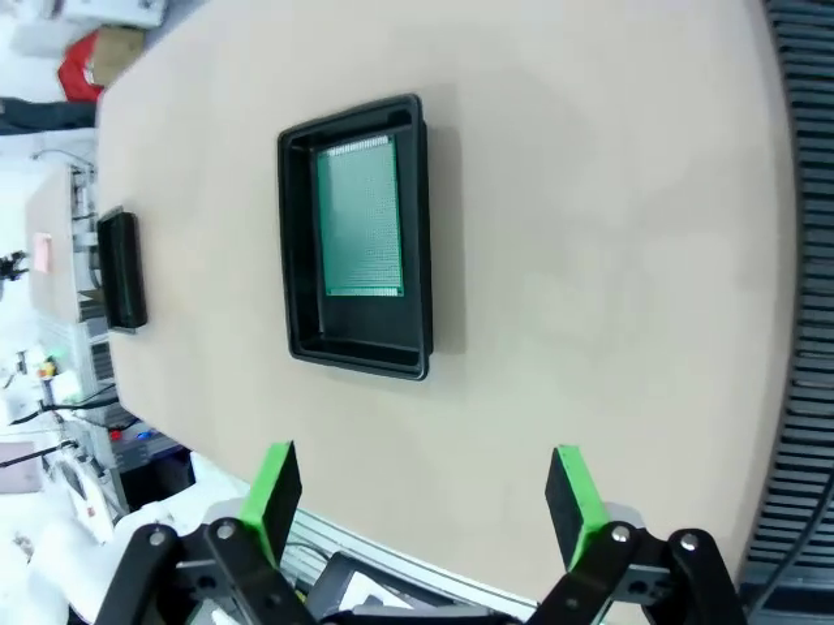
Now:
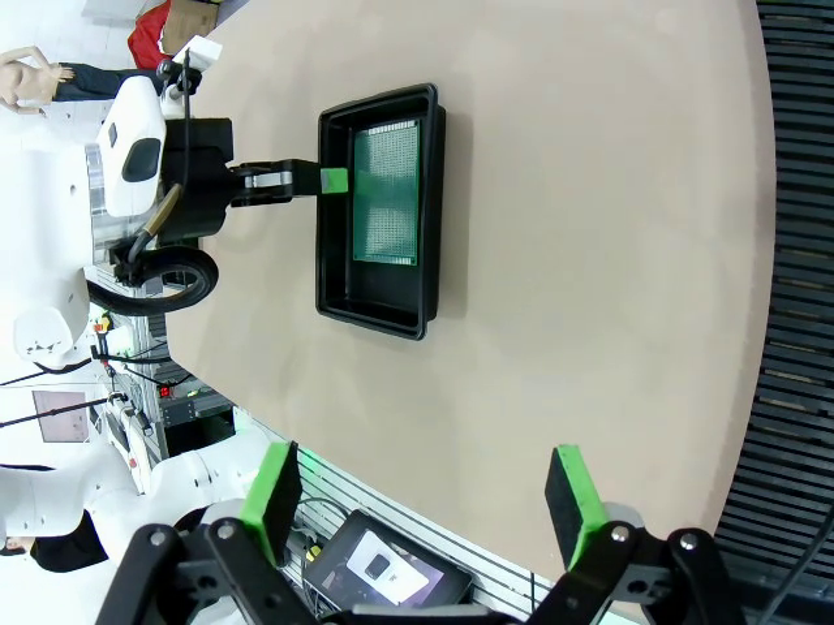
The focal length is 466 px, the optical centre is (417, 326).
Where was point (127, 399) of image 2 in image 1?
[78, 445]
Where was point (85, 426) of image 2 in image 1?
[38, 476]
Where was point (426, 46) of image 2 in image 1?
[400, 52]
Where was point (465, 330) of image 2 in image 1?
[465, 364]
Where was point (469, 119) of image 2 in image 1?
[455, 131]
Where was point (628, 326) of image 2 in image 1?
[651, 348]
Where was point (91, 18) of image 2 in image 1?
[21, 51]
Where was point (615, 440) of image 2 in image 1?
[642, 467]
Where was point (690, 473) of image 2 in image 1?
[722, 489]
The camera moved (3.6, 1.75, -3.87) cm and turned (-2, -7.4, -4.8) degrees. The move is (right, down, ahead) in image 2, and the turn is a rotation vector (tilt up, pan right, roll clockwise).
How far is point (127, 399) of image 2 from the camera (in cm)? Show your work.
Match in image 1: (78, 445)
Lens distortion: too large to triangulate
Depth by eye ≈ 195.8 cm
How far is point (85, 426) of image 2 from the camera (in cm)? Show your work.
Match in image 1: (38, 476)
Lens distortion: too large to triangulate
Depth by eye ≈ 239.0 cm
